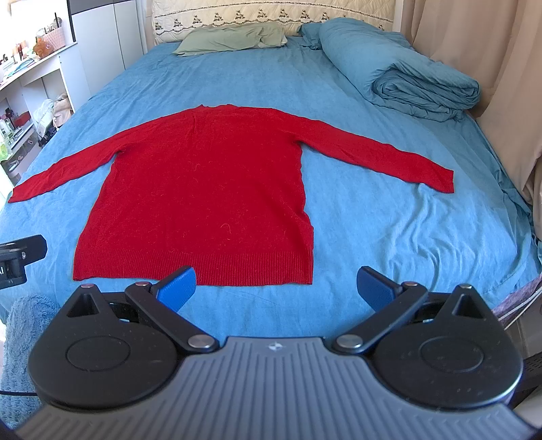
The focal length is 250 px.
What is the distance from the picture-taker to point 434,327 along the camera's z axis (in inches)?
2.20

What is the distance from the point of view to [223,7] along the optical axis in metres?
1.15

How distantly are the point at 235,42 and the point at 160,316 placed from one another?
3.665ft

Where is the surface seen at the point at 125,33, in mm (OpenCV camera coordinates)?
(-1019, -1225, 1160)

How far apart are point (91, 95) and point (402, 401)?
4.889ft

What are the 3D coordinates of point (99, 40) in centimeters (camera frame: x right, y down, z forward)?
(-98.8, -96.8, 89.9)

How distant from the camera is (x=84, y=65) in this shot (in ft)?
2.74

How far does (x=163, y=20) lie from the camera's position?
4.112 ft

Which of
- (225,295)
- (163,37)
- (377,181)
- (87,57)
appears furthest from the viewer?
(163,37)

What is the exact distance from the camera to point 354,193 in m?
0.34

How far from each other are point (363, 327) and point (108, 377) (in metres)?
0.07

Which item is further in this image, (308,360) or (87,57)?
(87,57)

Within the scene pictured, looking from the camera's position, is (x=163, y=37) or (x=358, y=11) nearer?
(x=358, y=11)

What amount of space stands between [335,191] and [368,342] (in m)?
0.29

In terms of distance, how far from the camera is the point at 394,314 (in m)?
0.07

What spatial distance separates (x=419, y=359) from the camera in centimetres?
4.6

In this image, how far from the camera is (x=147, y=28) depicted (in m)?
1.37
